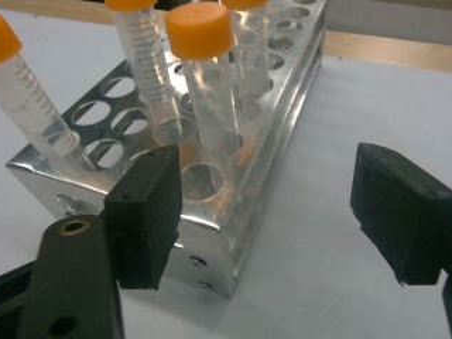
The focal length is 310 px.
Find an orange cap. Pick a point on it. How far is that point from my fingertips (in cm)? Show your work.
Where the fingertips would meet: at (269, 187), depth ≈ 11.2 cm
Orange cap: at (198, 20), depth ≈ 9.3 cm
Forward = object depth − fingertip depth = 9.3 − 11.2 = -1.9 cm
Right of the fingertips ≈ -2.3 cm
Down from the fingertips ≈ -5.2 cm
Straight-line distance = √(forward² + right² + down²) = √((-1.9)² + (-2.3)² + (-5.2)²) = 6.0 cm
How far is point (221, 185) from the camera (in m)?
0.119
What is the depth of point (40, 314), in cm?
4.7
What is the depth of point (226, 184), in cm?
12.0
